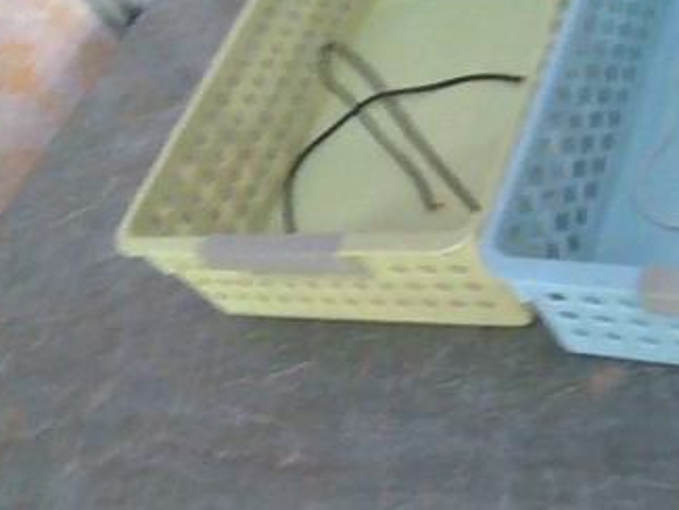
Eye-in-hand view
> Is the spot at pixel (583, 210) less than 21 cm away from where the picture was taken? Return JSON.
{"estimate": false}
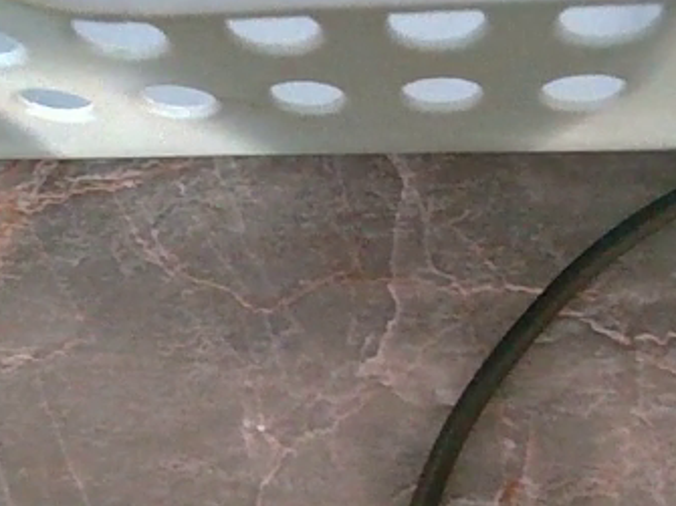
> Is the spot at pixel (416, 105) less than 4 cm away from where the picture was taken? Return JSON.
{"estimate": false}
